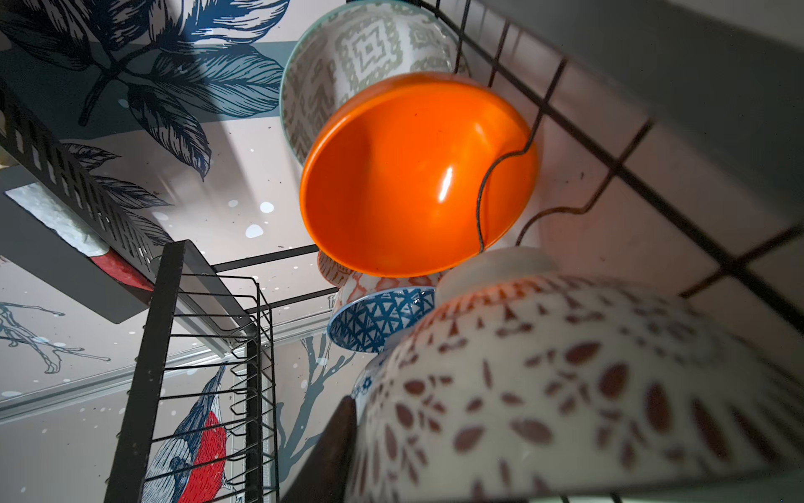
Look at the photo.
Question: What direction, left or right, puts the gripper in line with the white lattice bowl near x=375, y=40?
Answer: Should be left.

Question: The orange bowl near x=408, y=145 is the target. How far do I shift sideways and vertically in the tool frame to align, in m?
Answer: Move 0.01 m right and 0.07 m up.

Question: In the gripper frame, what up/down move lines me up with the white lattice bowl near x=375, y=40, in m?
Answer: Move 0.12 m up.

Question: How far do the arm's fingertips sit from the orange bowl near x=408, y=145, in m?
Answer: 0.11 m in a straight line.

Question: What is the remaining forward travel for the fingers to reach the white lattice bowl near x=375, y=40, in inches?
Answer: Around 6 in to go.

